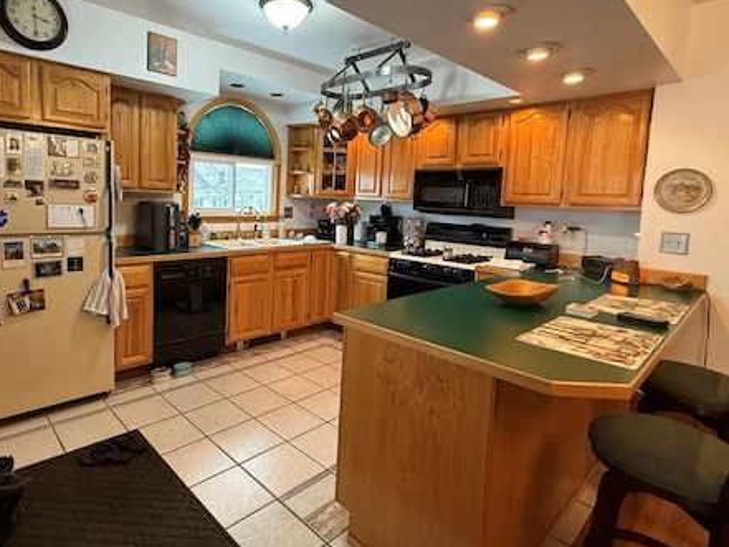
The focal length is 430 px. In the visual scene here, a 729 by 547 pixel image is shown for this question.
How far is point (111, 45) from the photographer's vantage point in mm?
2452

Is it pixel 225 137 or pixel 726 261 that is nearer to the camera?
pixel 726 261

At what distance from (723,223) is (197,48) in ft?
11.6

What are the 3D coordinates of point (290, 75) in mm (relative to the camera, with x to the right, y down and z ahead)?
(-669, -1755, 3593)

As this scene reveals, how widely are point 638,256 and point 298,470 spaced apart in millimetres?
2504

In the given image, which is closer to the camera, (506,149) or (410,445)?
(410,445)

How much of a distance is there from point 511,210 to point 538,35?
1.95 meters

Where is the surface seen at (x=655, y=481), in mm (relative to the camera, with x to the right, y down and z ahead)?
(827, 593, 1455)

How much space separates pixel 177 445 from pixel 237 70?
8.79ft

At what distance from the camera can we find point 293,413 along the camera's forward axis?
9.25 feet

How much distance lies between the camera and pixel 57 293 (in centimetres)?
238

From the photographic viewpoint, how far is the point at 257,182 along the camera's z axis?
14.5 ft

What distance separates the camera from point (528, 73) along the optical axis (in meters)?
2.56

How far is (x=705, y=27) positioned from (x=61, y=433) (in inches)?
172

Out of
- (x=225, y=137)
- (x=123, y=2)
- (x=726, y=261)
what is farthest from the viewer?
(x=225, y=137)

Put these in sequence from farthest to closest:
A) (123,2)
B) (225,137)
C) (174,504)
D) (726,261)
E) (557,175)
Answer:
(225,137) → (557,175) → (726,261) → (123,2) → (174,504)

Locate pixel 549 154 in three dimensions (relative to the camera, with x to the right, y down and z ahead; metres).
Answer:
(1.34, -0.91, 3.35)

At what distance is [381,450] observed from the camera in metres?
1.70

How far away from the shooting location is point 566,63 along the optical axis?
93.6 inches

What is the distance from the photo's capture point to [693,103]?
2770 mm

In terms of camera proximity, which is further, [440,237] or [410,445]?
[440,237]

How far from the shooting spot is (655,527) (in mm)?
2193

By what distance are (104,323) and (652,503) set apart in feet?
10.2
